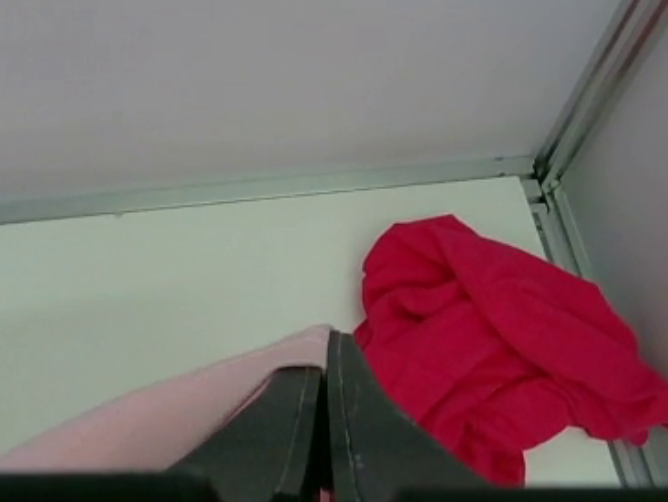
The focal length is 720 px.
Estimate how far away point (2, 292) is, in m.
0.63
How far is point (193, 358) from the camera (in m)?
0.62
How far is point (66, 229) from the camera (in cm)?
66.9
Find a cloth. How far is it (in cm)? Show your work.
Position in the image: (500, 349)
Opposite edges: (381, 237), (595, 437)
Apparent span = √((595 - 381)² + (437 - 237)²) = 293 px
Real span ≈ 24.8 cm
Distance = focal length × real span / apparent span = 720 × 24.8 / 293 = 60.9 cm
